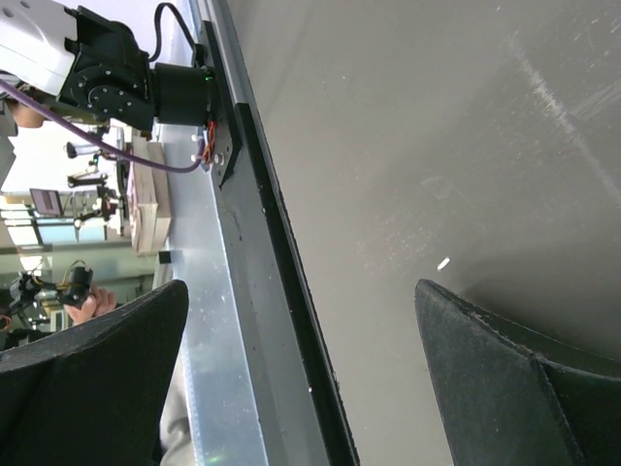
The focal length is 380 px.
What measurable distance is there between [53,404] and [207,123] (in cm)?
39.3

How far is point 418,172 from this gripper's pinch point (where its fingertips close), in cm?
7.1

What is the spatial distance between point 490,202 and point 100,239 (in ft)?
15.64

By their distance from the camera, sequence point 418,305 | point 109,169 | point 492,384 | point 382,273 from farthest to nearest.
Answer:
point 109,169 > point 382,273 > point 418,305 > point 492,384

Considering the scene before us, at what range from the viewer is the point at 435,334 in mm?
127

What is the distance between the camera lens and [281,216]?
0.30 metres

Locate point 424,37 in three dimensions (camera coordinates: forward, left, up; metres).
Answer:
(0.157, -0.047, 0.083)

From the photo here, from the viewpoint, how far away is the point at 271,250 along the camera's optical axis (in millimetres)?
315

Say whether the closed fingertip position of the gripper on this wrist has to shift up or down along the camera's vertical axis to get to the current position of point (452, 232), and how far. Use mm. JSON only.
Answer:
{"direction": "up", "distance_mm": 22}

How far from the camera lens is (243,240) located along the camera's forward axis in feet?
1.23

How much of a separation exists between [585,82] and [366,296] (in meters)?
0.13

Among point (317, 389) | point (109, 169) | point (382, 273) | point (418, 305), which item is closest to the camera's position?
point (418, 305)

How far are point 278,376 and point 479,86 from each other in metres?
0.26

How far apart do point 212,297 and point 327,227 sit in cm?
30.9

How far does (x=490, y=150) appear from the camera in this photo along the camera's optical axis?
0.13 m

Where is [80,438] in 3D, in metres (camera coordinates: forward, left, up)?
(0.078, 0.048, -0.042)

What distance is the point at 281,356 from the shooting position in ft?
1.01

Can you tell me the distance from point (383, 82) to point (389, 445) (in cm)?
18.1

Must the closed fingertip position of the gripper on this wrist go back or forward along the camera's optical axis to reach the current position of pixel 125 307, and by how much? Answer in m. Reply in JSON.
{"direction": "back", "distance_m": 0.038}

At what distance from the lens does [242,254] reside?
37.8 cm

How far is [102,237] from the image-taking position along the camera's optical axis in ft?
13.89

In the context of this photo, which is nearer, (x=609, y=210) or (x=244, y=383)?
(x=609, y=210)

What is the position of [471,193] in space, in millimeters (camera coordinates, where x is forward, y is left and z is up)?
(141, -60, 16)

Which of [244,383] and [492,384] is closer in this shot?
[492,384]

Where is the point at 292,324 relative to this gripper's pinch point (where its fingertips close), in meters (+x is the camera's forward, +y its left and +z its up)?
(0.138, 0.010, -0.047)

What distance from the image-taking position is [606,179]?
0.334 feet

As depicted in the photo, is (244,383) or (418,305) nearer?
(418,305)
